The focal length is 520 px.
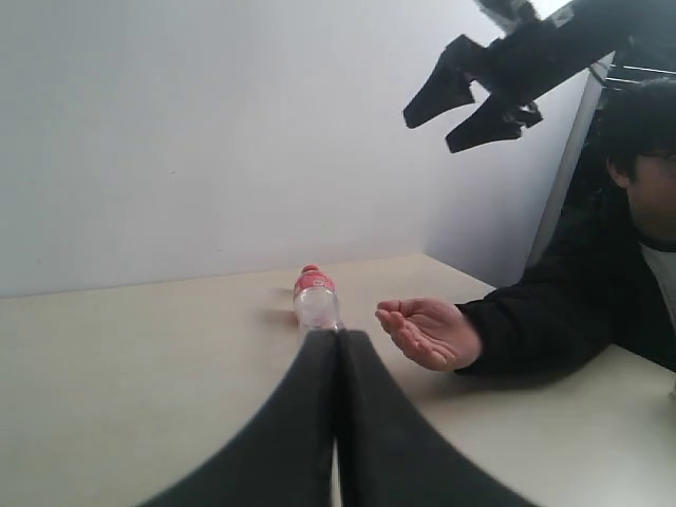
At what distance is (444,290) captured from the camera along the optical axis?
963mm

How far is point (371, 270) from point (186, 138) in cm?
43.6

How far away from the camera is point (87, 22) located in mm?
623

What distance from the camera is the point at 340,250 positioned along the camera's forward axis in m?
1.010

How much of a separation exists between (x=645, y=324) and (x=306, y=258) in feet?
1.806

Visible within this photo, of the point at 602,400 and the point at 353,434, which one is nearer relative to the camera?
the point at 353,434

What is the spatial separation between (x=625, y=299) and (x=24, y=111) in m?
0.843

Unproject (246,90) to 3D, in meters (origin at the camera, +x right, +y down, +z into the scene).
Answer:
(-0.133, -0.208, 0.774)

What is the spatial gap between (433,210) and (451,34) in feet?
1.203

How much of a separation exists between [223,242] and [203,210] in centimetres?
6.8

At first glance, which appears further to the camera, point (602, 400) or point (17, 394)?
point (602, 400)

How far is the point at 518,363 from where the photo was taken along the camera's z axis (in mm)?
606

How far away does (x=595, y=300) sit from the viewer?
2.392 feet

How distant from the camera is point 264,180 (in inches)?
33.38

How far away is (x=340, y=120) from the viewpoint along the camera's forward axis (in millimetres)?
899

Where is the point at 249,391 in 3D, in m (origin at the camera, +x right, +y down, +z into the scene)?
(-0.092, 0.171, 0.554)

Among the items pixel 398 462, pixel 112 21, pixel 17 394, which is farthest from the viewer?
pixel 112 21

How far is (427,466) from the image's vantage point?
67 mm

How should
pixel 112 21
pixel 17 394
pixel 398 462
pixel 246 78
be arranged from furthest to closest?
pixel 246 78 → pixel 112 21 → pixel 17 394 → pixel 398 462

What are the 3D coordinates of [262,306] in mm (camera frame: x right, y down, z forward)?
(-108, 112, 762)

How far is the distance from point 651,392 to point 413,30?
67.6 cm

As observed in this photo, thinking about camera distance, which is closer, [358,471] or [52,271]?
[358,471]

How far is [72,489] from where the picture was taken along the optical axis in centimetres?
39.3
